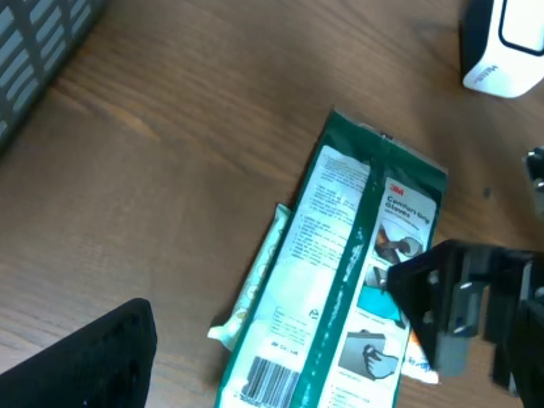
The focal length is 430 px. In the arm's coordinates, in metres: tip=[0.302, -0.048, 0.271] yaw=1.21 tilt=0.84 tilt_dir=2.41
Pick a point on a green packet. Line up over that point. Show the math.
Green packet: pixel (320, 348)
Going straight down, the gripper lands at: (196, 310)
Error right in the picture ≈ 0.089 m
Error up in the picture ≈ -0.026 m
Picture right, in the arm's axes = (cos(yaw), sin(yaw)) = (cos(1.21), sin(1.21)) = (0.353, 0.936)
Picture up, in the arm's axes = (-sin(yaw), cos(yaw)) = (-0.936, 0.353)
Move = error right × picture right + error up × picture up = 0.089 × (0.353, 0.936) + (-0.026) × (-0.936, 0.353) = (0.056, 0.074) m
New position = tip + move = (0.302, -0.048) + (0.056, 0.074) = (0.358, 0.026) m
Length of the move = √(0.056² + 0.074²) = 0.093 m
Lined up to begin with (within 0.02 m)? 0.093 ≥ 0.02, so no
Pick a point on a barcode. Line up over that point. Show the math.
Barcode: pixel (270, 379)
Going straight down, the gripper lands at: (196, 310)
Error right in the picture ≈ 0.051 m
Error up in the picture ≈ -0.047 m
Picture right, in the arm's axes = (cos(yaw), sin(yaw)) = (cos(1.21), sin(1.21)) = (0.353, 0.936)
Picture up, in the arm's axes = (-sin(yaw), cos(yaw)) = (-0.936, 0.353)
Move = error right × picture right + error up × picture up = 0.051 × (0.353, 0.936) + (-0.047) × (-0.936, 0.353) = (0.062, 0.031) m
New position = tip + move = (0.302, -0.048) + (0.062, 0.031) = (0.364, -0.017) m
Length of the move = √(0.062² + 0.031²) = 0.069 m
Lined up to begin with (within 0.02 m)? 0.069 ≥ 0.02, so no
